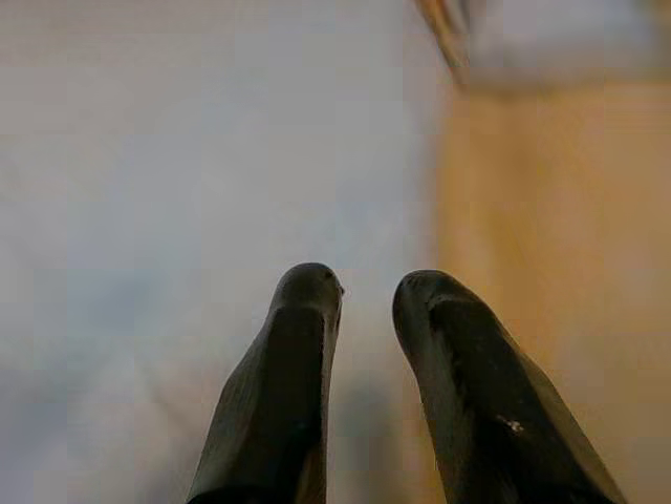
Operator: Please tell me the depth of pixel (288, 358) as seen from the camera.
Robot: Estimated at 6.4 centimeters.
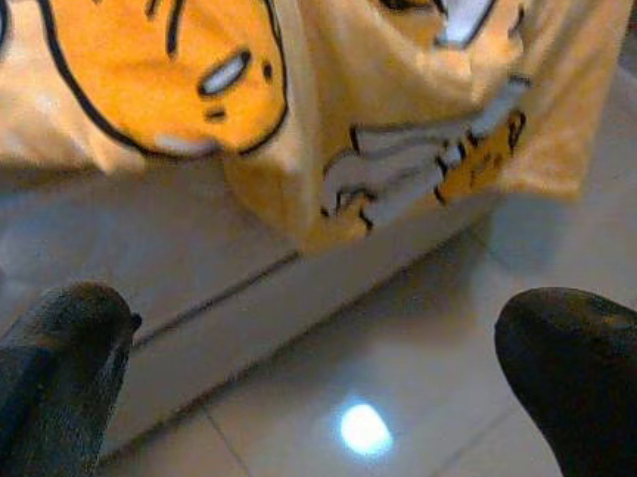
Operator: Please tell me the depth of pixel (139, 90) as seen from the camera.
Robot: Estimated at 27.1 centimeters.
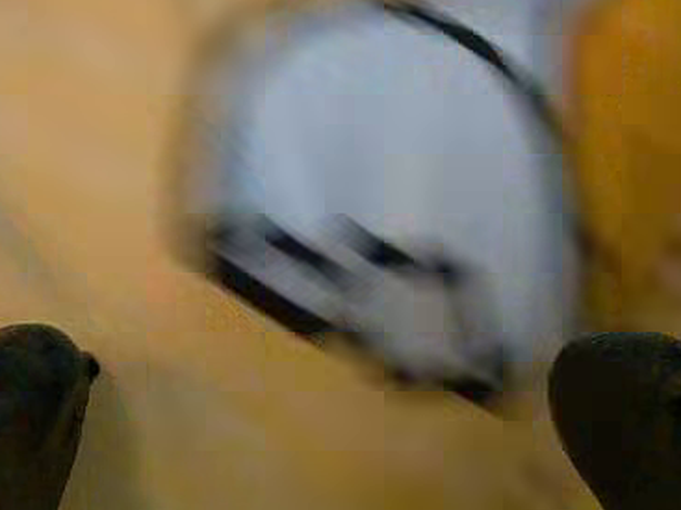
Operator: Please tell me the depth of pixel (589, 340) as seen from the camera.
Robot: Estimated at 9.9 centimeters.
